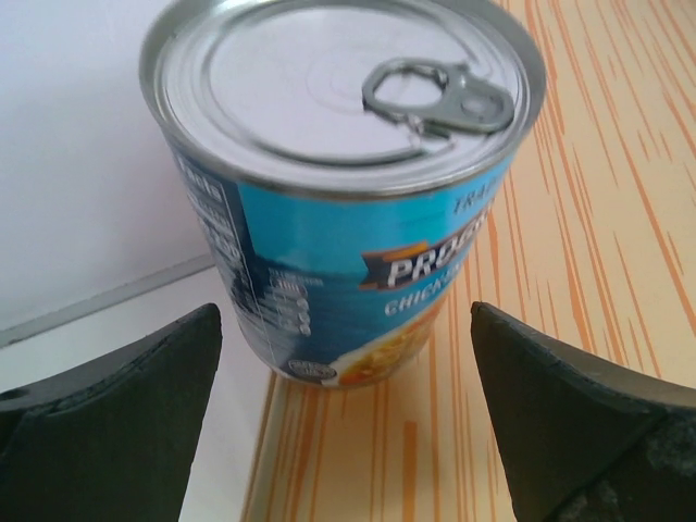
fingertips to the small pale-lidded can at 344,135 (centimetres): 8.2
